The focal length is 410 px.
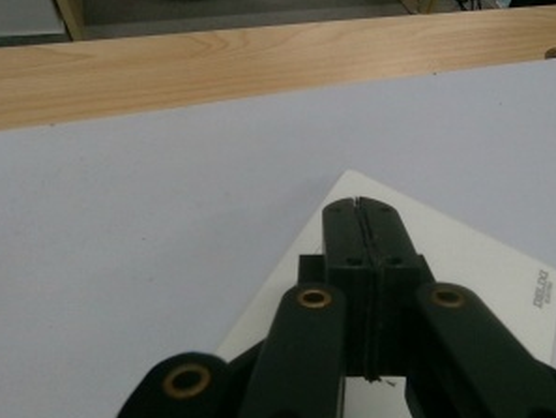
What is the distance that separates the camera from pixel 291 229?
0.164 metres

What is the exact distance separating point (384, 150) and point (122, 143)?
121 mm

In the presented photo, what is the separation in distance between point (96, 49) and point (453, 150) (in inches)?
8.75

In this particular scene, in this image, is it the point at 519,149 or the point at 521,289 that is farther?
the point at 519,149

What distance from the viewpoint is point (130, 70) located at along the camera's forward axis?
25.3 cm

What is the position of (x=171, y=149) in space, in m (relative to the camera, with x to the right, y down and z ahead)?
(-0.047, -0.027, 0.188)

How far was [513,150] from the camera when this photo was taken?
0.651ft

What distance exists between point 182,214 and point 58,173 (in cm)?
5.6

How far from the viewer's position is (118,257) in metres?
0.154

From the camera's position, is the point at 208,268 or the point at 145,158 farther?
the point at 145,158

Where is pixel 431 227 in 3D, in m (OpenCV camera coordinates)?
(0.054, 0.007, 0.137)

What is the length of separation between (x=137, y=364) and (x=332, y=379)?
9.8 cm

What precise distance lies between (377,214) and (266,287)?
4.1 centimetres

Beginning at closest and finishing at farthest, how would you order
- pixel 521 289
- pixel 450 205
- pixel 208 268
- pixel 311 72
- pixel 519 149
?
pixel 521 289 < pixel 208 268 < pixel 450 205 < pixel 519 149 < pixel 311 72

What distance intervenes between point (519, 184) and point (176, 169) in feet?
0.524

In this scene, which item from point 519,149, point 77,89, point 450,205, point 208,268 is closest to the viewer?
point 208,268

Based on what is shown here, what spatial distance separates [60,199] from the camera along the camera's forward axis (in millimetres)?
168

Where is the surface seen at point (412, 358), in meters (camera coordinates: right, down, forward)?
(0.026, 0.028, 0.075)

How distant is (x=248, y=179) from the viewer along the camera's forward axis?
0.179 meters

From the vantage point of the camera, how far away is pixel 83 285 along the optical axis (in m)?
0.147

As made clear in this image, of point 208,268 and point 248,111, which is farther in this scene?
point 248,111

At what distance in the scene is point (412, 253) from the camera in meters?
0.082

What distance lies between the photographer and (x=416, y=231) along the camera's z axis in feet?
0.448
